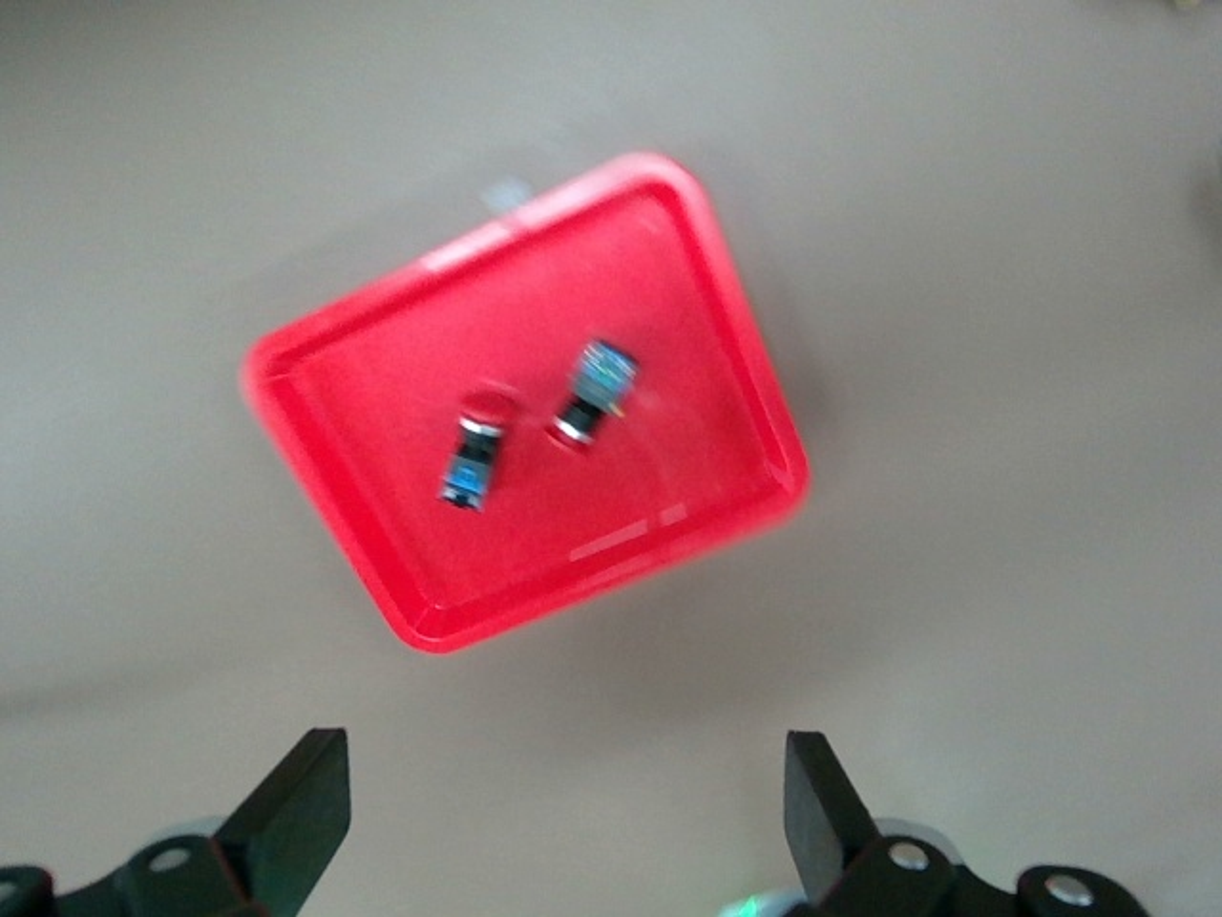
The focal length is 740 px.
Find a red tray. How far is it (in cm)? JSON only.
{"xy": [617, 256], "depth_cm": 50.0}
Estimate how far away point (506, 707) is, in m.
0.623
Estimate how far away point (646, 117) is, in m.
0.473
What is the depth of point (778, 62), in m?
0.463
